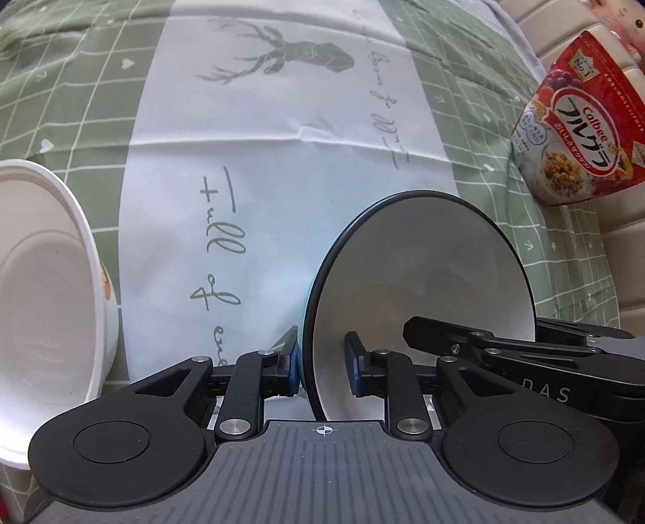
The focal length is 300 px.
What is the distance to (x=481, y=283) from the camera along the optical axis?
169 millimetres

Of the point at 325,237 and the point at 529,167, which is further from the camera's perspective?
the point at 529,167

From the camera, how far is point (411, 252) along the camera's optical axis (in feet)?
0.54

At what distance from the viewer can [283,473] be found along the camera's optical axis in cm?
4.7

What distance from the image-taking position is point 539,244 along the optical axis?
324 millimetres

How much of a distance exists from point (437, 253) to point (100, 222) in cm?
21.8

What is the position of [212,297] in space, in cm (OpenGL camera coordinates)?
(-7.1, -2.0, -18.3)

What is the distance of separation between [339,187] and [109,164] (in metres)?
0.18

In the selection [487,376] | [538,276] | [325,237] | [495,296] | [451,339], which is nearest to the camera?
[487,376]

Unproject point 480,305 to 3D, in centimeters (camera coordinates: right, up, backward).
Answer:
(10.1, -2.5, -17.3)

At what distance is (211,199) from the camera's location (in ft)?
0.64

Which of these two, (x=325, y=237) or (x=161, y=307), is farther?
(x=325, y=237)

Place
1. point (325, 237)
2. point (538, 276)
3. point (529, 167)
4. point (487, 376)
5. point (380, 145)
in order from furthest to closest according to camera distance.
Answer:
point (529, 167), point (538, 276), point (380, 145), point (325, 237), point (487, 376)

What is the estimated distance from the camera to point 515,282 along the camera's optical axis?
156 millimetres

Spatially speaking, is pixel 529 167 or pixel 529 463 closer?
pixel 529 463

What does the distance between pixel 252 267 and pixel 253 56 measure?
8.17 inches

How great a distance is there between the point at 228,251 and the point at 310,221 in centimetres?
6.3

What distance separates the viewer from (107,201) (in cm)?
16.5

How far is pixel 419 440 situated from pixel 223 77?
284 millimetres

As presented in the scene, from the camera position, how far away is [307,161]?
0.747 feet

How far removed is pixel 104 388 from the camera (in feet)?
0.47

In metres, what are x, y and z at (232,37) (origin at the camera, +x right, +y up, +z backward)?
(-0.092, 0.233, -0.230)

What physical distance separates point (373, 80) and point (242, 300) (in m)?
0.26
